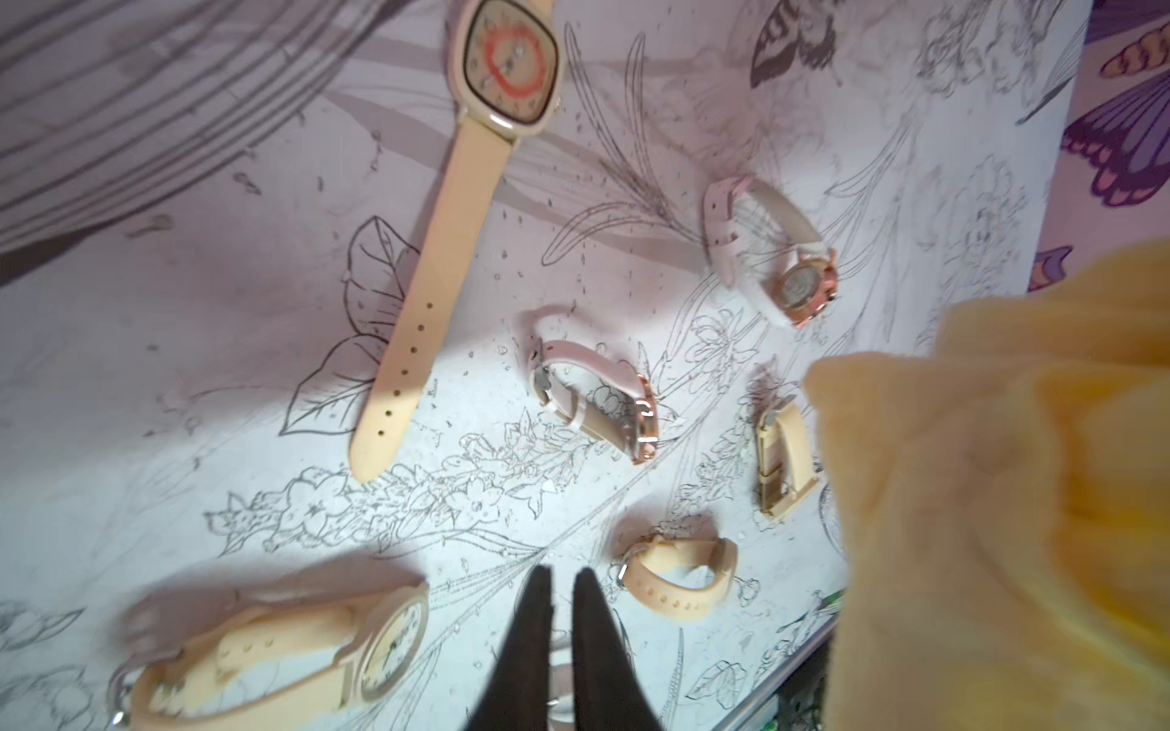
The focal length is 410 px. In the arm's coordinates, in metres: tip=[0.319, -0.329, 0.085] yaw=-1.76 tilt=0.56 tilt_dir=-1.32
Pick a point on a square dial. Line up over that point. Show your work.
Square dial: at (512, 64)
Spot straight below the gripper: (473, 461)
Offset right in the image ≈ 0.015 m
Offset up in the image ≈ 0.122 m
Image right, in the arm's axes = (cos(yaw), sin(yaw)) = (cos(-1.76), sin(-1.76)) = (-0.188, -0.982)
Image up, in the arm's axes = (-sin(yaw), cos(yaw)) = (0.982, -0.188)
Move = offset right * image right + offset up * image up = 0.015 * (-0.188, -0.982) + 0.122 * (0.982, -0.188) = (0.117, -0.038) m
New position = tip + move = (0.319, -0.329) + (0.117, -0.038) = (0.436, -0.367) m
Distance to move = sqrt(0.117^2 + (-0.038)^2) = 0.123 m
Already lined up (within 0.02 m)? 0.123 >= 0.02, so no
